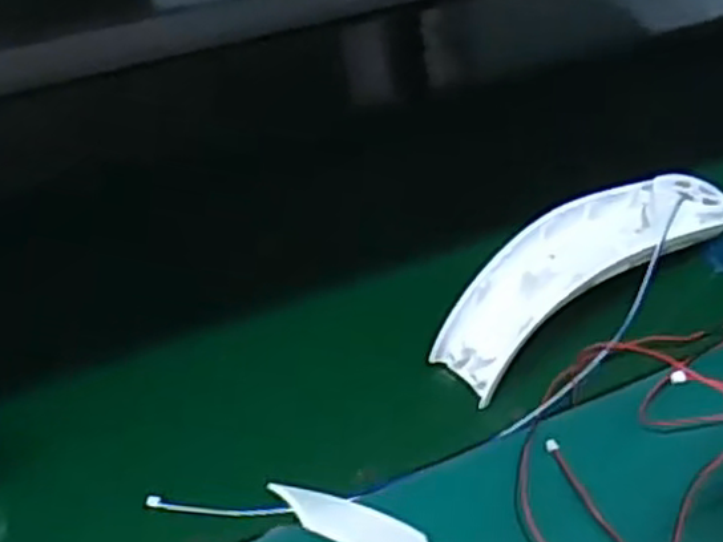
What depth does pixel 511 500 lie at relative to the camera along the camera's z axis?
395mm

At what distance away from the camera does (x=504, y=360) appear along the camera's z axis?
1.470 feet

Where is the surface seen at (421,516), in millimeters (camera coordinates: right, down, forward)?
(27, 102, 382)

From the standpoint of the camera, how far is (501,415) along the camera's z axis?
45.4 centimetres

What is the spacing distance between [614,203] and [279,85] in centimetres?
77.5

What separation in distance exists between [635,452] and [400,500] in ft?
0.38

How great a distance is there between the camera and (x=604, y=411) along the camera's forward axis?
427 mm

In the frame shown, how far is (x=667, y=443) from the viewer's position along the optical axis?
0.41 m

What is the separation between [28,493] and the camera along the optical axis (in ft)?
1.63

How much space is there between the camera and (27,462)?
497 millimetres

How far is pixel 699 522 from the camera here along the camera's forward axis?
0.38 meters

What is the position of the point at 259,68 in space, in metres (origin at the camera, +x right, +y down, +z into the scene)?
(-0.114, -0.249, 1.228)

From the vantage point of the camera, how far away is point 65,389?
50.8 centimetres

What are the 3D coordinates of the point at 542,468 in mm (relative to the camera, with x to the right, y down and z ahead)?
(85, 92, 416)
